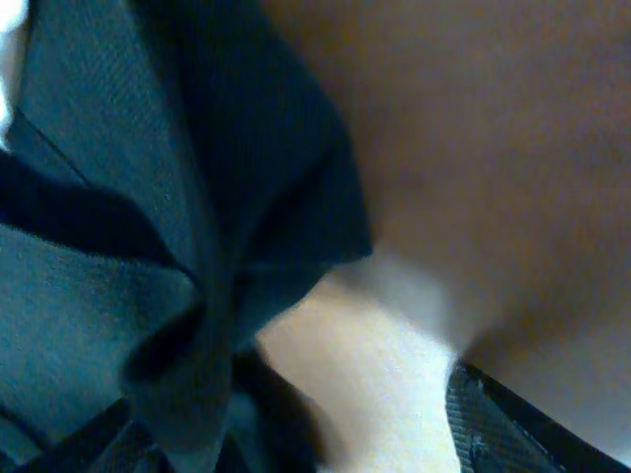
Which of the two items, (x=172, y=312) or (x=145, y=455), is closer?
(x=145, y=455)

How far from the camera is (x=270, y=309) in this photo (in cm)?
11.0

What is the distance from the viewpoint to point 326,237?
0.10m

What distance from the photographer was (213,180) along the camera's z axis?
0.09 meters

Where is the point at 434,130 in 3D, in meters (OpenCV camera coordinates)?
(0.022, -0.019, 0.078)

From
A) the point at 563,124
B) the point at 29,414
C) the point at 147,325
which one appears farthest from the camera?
the point at 29,414

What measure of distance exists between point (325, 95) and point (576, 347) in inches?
2.65

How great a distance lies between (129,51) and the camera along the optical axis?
8.6cm

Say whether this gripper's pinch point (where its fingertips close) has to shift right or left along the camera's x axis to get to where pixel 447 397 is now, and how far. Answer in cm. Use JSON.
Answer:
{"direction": "right", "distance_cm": 2.9}

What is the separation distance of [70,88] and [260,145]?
0.155 feet

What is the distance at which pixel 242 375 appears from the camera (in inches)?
5.19

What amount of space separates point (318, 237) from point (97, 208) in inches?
2.29

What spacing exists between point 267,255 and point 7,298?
0.09 meters

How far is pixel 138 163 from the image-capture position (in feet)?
0.32

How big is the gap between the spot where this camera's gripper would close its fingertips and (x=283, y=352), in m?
0.03

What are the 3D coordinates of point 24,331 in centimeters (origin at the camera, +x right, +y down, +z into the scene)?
(-9.2, 3.0, 13.5)

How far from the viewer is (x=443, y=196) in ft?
0.27

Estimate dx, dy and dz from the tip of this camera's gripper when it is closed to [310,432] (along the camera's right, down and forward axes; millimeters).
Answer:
(-2, 24, 29)

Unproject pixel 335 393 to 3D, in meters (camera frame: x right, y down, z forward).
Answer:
(0.005, 0.042, 0.114)

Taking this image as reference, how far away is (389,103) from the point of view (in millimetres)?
80

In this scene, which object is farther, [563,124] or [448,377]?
[448,377]

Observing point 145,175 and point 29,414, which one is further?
point 29,414

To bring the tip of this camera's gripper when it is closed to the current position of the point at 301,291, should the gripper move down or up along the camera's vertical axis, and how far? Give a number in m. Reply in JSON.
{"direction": "up", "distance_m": 0.020}

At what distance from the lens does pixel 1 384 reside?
149mm

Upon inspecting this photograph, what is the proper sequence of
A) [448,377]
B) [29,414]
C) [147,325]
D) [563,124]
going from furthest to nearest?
[29,414]
[147,325]
[448,377]
[563,124]

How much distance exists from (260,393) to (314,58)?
9.6 cm

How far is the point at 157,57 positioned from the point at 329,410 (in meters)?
0.10
